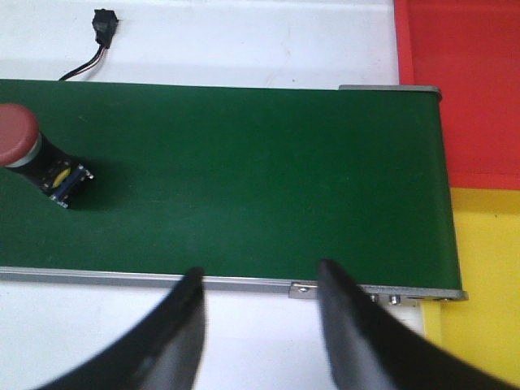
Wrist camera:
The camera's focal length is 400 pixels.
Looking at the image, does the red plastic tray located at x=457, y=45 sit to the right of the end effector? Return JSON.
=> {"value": true}
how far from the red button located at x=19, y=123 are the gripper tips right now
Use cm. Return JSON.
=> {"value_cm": 17.9}
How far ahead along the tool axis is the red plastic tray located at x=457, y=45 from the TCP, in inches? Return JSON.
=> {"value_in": 13.1}
